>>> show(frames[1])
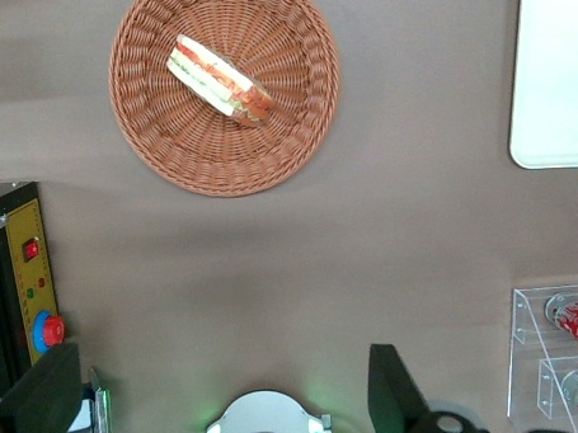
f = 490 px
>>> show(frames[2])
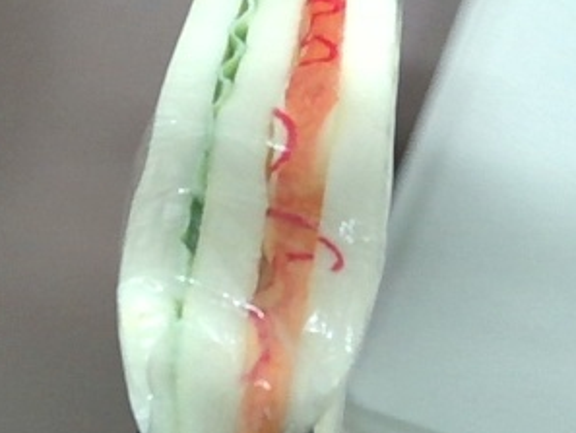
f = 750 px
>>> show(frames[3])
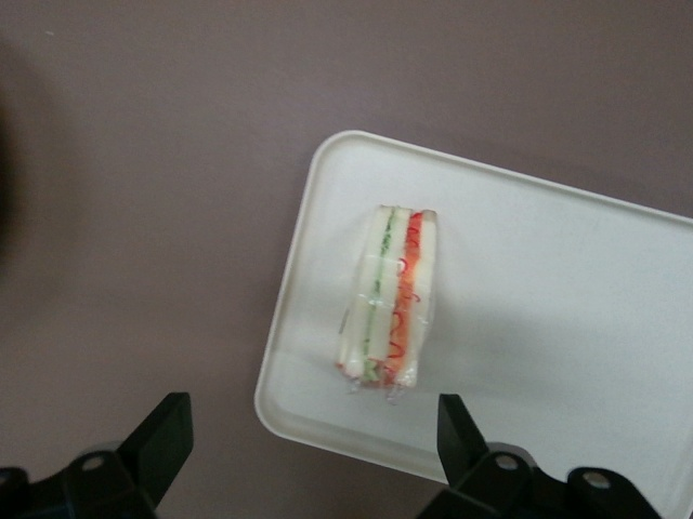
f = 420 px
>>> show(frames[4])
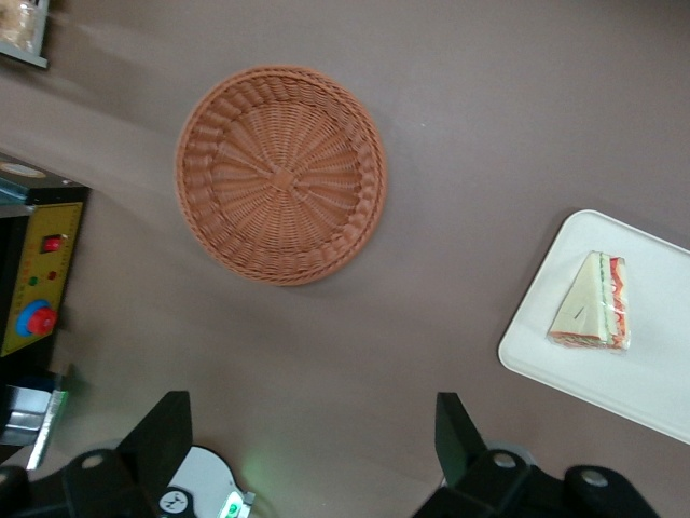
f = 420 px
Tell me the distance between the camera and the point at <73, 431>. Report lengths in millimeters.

737 mm

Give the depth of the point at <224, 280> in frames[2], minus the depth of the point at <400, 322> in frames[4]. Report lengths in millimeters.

-503 mm

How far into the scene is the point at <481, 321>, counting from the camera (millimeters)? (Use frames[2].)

390 mm

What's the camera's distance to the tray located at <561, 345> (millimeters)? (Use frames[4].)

637 mm

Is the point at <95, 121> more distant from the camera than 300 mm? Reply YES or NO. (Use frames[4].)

YES

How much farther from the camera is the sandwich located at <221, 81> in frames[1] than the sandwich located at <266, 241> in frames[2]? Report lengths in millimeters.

406 mm

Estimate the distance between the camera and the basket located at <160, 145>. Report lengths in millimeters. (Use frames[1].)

658 mm

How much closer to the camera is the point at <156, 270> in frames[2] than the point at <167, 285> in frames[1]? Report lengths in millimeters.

595 mm

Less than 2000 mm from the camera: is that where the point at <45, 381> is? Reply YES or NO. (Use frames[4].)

YES

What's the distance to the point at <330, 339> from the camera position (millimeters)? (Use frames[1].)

783 mm

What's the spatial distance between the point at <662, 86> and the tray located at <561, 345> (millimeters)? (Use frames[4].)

383 mm

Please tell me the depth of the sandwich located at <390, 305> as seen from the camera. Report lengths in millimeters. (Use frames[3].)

277 mm

